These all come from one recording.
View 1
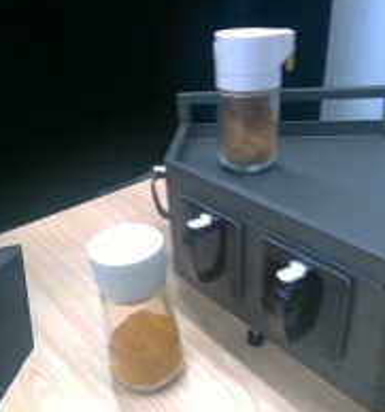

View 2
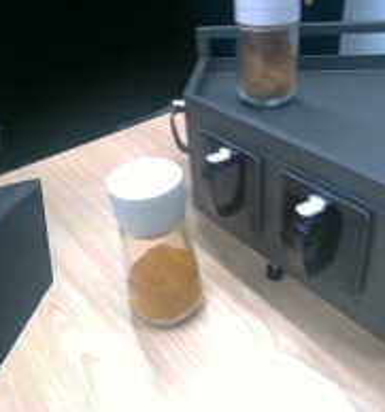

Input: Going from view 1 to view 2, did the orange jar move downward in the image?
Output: no
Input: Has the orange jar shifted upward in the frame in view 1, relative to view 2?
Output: no
